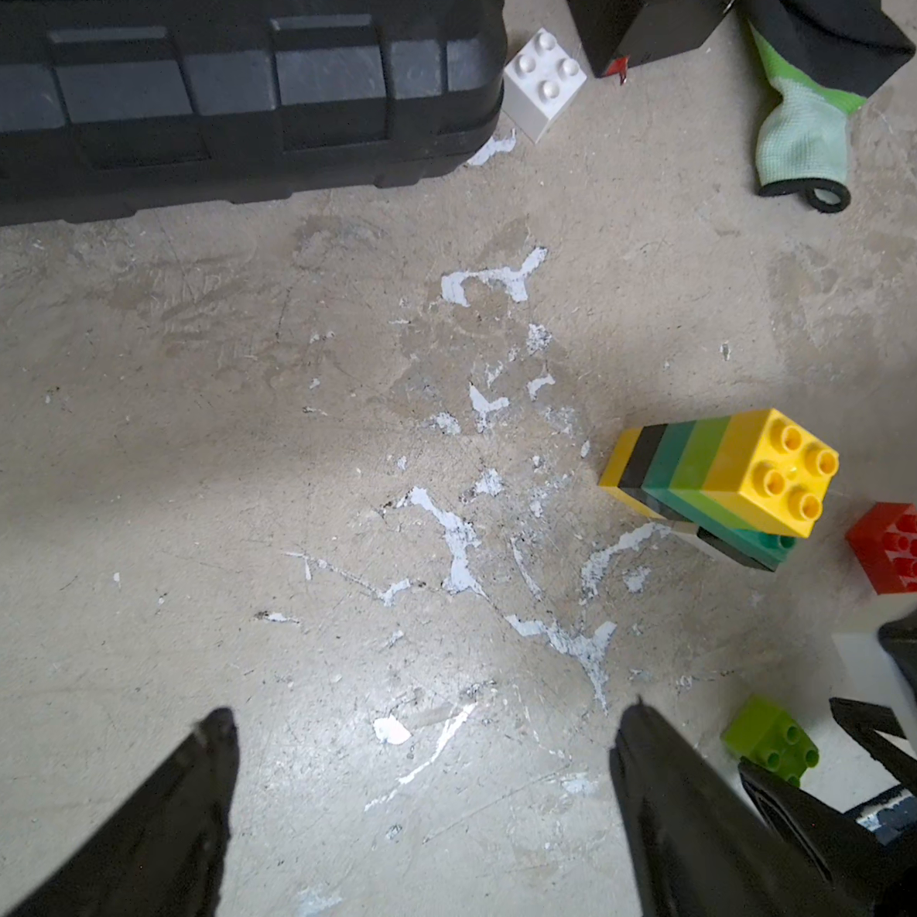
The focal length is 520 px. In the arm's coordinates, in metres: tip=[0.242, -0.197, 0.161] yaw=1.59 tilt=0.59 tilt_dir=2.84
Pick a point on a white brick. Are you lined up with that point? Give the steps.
White brick: at (545, 82)
Spot straight below the gripper: (372, 591)
Error right in the picture ≈ 0.079 m
Error up in the picture ≈ 0.229 m
Picture right, in the arm's axes = (cos(yaw), sin(yaw)) = (cos(1.59), sin(1.59)) = (-0.019, 1.000)
Picture up, in the arm's axes = (-sin(yaw), cos(yaw)) = (-1.000, -0.019)
Move = error right × picture right + error up × picture up = 0.079 × (-0.019, 1.000) + 0.229 × (-1.000, -0.019) = (-0.231, 0.075) m
Target = tip + move = (0.242, -0.197) + (-0.231, 0.075) = (0.011, -0.122) m
Distance to move = √((-0.231)² + 0.075²) = 0.243 m
Lined up (within 0.02 m)? 0.243 ≥ 0.02, so no
